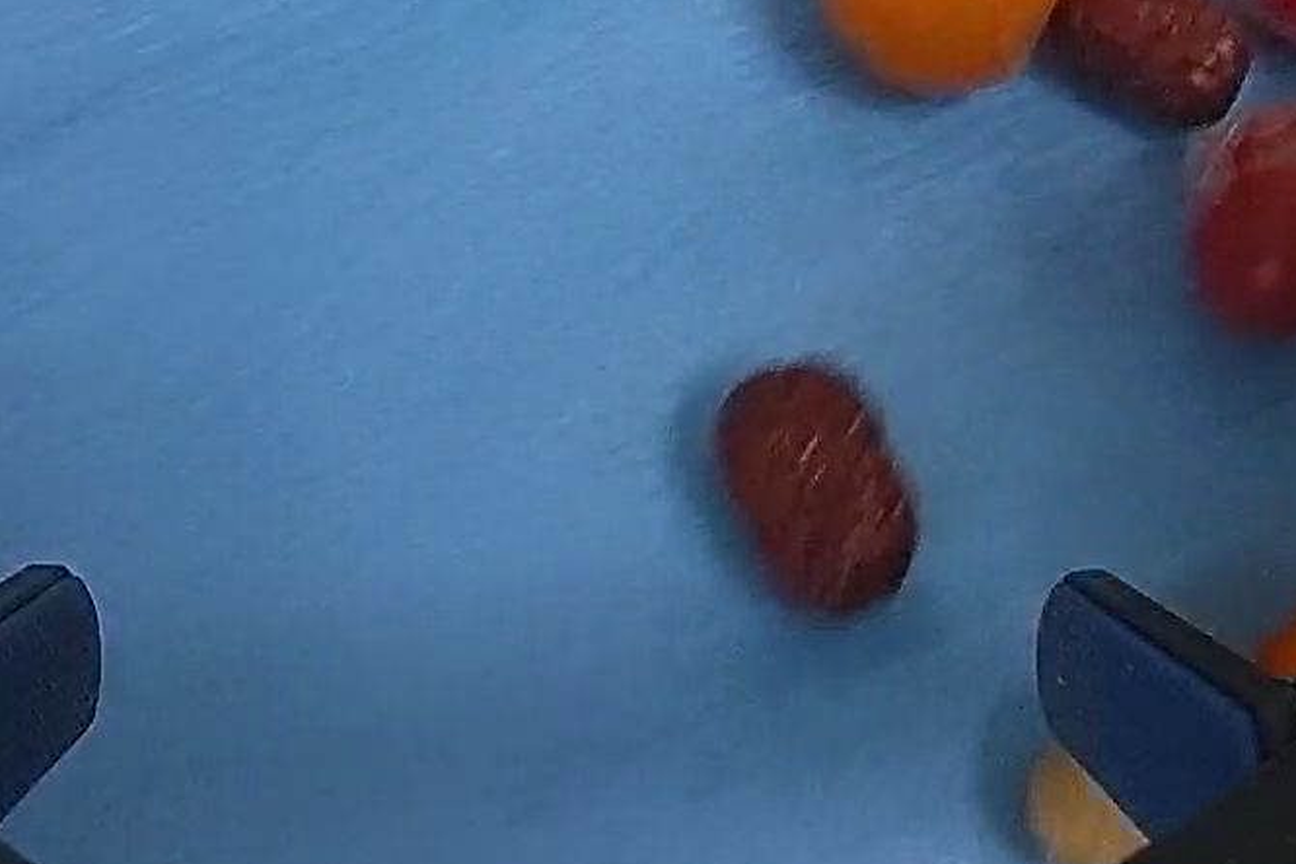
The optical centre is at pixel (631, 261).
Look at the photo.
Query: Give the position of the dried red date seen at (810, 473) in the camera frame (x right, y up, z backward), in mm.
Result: (28, -30, -175)
